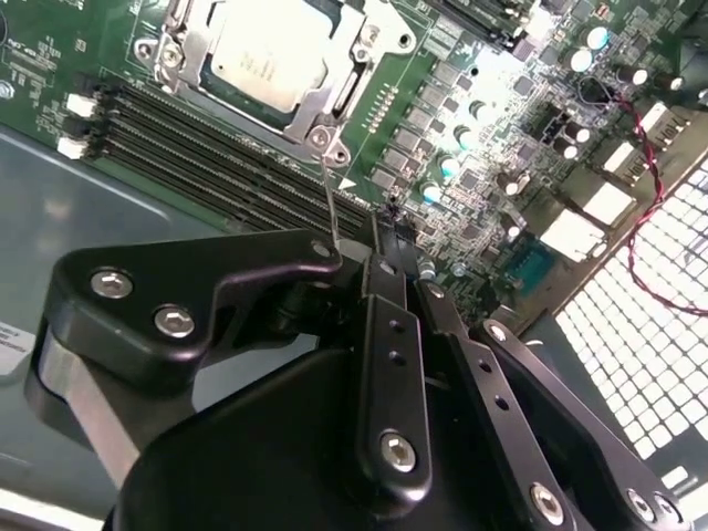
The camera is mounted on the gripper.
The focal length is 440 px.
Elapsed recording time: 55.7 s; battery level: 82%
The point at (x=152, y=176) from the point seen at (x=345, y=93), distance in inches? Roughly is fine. 4
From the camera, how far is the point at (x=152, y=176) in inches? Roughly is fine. 8
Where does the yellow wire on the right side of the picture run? The wire there is not yellow but red and dark, and it runs from the circuit board down past the bright mesh panel.
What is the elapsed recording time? 55.7 s
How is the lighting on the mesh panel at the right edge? Very bright and washed out
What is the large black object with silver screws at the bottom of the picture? It is a robotic gripper with jointed fingers.
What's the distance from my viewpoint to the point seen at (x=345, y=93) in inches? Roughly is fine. 7
